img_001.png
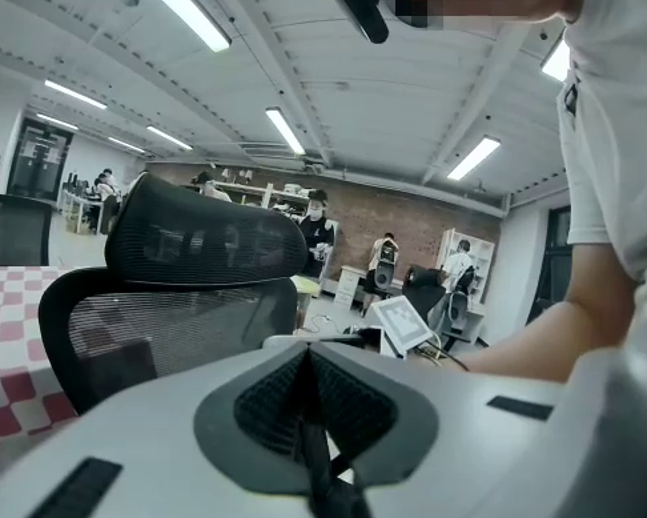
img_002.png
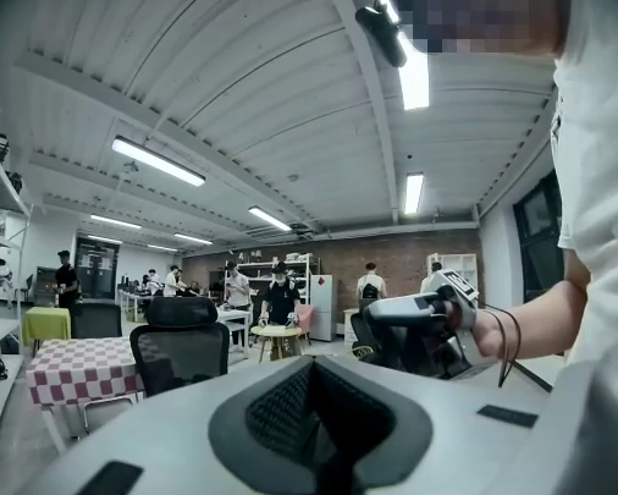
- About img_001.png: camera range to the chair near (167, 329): 28 centimetres
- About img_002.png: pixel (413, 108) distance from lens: 114 centimetres
